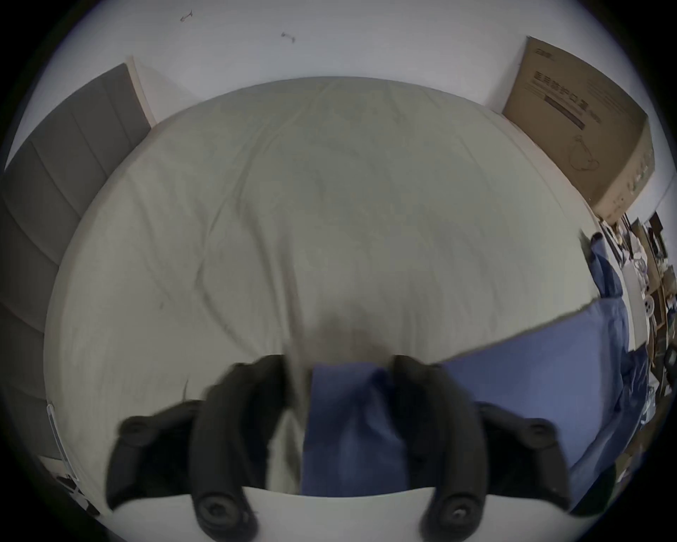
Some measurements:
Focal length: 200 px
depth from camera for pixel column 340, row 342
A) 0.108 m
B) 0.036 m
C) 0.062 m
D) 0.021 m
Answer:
A
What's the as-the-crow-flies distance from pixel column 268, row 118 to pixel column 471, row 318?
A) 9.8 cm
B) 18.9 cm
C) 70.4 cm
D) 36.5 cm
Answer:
D
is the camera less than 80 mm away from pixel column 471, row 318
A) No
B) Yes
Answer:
A
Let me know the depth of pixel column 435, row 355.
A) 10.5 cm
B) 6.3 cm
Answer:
A
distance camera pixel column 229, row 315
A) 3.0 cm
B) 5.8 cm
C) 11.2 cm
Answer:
C
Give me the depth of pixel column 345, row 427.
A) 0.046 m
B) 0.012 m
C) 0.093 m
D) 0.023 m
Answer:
C
